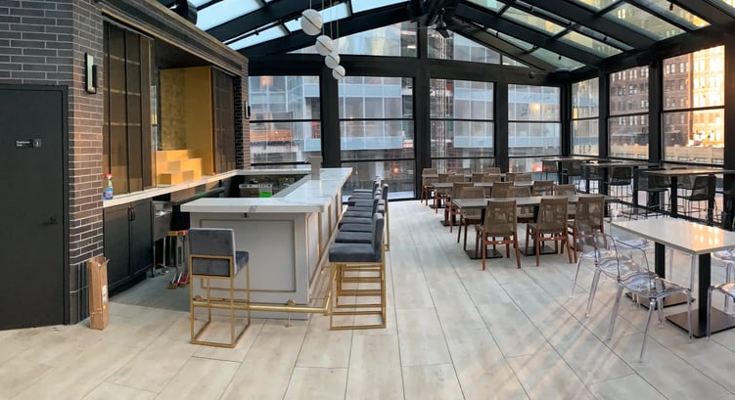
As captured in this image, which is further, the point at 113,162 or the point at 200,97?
the point at 200,97

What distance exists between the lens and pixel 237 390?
10.4 feet

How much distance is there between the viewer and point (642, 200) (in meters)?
8.93

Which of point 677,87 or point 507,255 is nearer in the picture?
point 507,255

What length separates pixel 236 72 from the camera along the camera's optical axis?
29.8ft

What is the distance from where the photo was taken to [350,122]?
10.8 metres

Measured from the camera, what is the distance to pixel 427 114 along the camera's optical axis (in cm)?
1083

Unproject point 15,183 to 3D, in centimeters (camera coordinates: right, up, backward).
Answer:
(-281, 16, -430)

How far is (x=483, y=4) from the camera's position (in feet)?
30.2

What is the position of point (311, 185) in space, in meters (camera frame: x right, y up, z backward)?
(-0.59, 0.19, -5.59)

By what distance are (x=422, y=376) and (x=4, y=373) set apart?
2799 millimetres

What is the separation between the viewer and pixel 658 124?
27.8 ft

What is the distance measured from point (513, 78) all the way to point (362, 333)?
9.25m

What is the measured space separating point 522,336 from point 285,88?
329 inches

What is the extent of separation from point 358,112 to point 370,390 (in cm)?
841

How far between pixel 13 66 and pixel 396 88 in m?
7.66

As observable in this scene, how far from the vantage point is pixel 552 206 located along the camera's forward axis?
568cm

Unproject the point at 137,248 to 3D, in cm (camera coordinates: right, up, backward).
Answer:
(-242, -51, -558)

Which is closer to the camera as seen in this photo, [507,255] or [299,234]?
[299,234]

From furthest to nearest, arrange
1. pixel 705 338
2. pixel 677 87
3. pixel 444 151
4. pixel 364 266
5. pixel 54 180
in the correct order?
pixel 444 151
pixel 677 87
pixel 364 266
pixel 54 180
pixel 705 338

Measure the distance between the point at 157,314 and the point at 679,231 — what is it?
476 centimetres

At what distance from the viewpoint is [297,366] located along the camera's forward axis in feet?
11.3

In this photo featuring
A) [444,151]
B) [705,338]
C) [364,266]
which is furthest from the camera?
[444,151]
